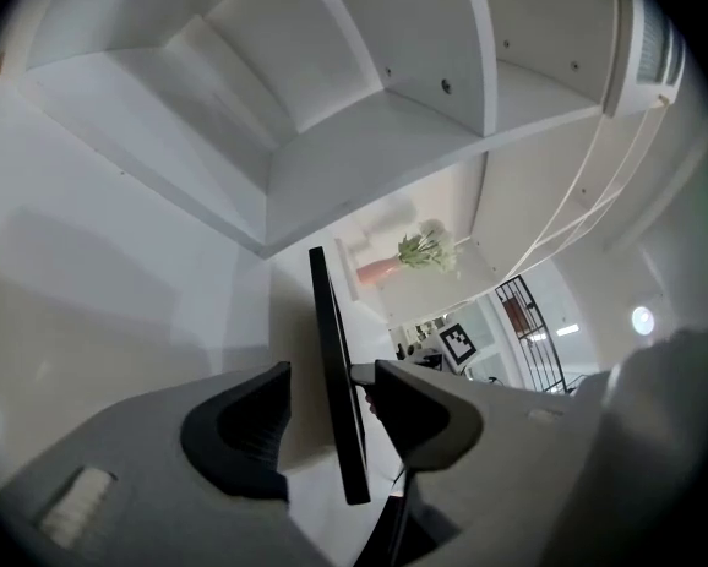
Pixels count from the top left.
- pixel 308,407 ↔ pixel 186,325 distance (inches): 5.7
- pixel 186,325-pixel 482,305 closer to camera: pixel 186,325
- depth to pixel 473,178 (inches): 18.8
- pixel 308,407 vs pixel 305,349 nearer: pixel 308,407
